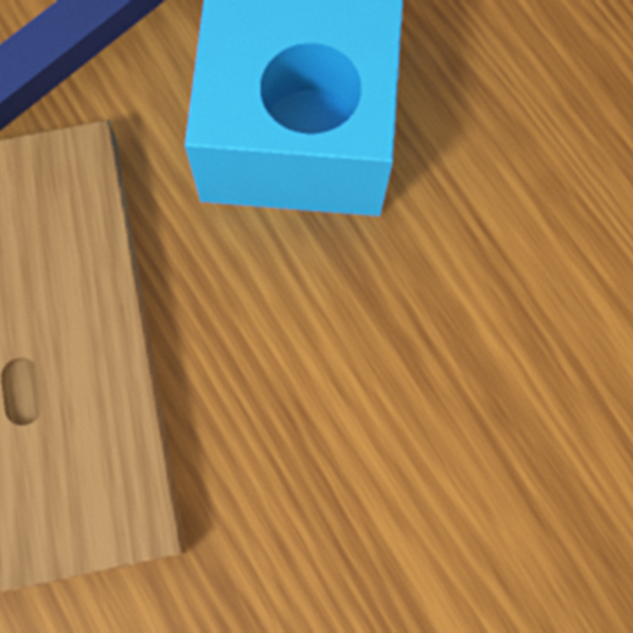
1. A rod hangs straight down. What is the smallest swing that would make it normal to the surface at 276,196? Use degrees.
around 90 degrees
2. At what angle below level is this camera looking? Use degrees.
around 75 degrees
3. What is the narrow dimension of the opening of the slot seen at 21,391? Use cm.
around 1.2 centimeters
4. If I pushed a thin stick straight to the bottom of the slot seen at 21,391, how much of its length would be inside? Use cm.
around 0.4 centimeters
